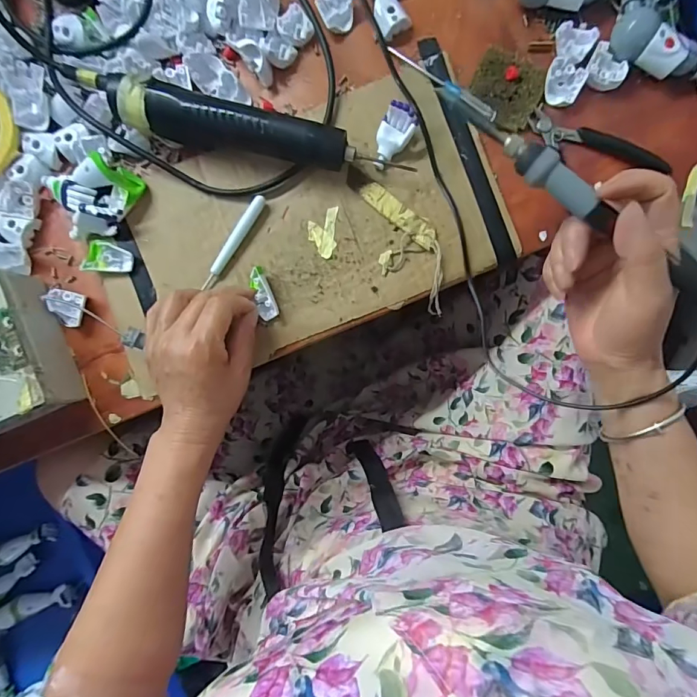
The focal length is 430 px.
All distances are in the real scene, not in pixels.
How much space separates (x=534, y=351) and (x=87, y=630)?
0.43m

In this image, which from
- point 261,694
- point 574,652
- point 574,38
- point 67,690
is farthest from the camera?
point 574,38

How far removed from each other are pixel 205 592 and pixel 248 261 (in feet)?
1.08

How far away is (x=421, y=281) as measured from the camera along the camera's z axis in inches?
15.29

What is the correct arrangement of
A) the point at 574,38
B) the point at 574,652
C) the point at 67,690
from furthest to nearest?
the point at 574,38 → the point at 67,690 → the point at 574,652

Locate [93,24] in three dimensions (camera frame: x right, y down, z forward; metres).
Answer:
(-0.226, -0.290, 0.415)

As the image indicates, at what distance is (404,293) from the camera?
15.41 inches

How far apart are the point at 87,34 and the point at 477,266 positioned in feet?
1.34

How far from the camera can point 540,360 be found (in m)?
0.43

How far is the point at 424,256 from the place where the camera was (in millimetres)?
388

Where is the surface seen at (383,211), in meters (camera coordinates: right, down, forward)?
(0.033, -0.123, 0.391)

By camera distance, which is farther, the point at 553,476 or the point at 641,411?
the point at 553,476

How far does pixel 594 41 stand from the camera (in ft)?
1.20

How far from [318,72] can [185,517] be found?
40.4 cm

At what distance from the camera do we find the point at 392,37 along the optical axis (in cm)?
39.5

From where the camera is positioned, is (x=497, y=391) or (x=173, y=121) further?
(x=497, y=391)

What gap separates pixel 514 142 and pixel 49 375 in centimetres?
40.5

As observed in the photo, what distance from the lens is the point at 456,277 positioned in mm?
383

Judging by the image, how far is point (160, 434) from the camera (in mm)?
353

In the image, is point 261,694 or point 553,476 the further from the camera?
point 553,476

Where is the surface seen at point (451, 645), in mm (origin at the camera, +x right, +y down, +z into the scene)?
(43, 123, 172)

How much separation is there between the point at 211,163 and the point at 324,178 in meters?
0.10

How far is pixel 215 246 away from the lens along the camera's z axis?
16.15 inches
